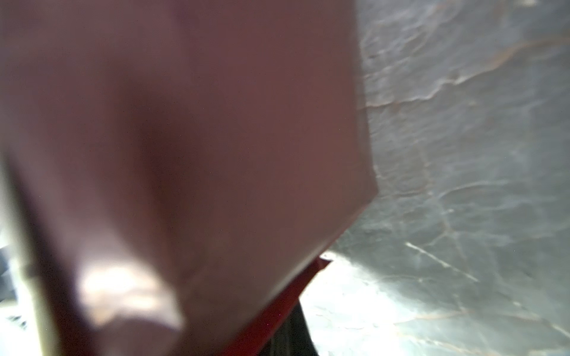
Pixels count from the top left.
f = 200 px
<question>How far off is the spot at (386, 100) from whoever took this picture?</question>
<answer>7.4 centimeters</answer>
<question>Say which is more distant from the camera: the spot at (338, 323) or the spot at (467, 287).</question>
<answer>the spot at (338, 323)</answer>
<question>Along the viewing direction, how far away is the spot at (437, 26)?</question>
<answer>6.2 centimeters</answer>
<question>Find the depth of the spot at (248, 327).</question>
<answer>6.6 centimeters</answer>
<question>Is it more than 4 centimeters from the camera to the spot at (499, 222)? Reply YES or NO.</question>
<answer>YES</answer>
<question>Taking 14 centimeters as the threshold, is the spot at (500, 275) beyond it from the camera? Reply YES or NO.</question>
<answer>NO</answer>
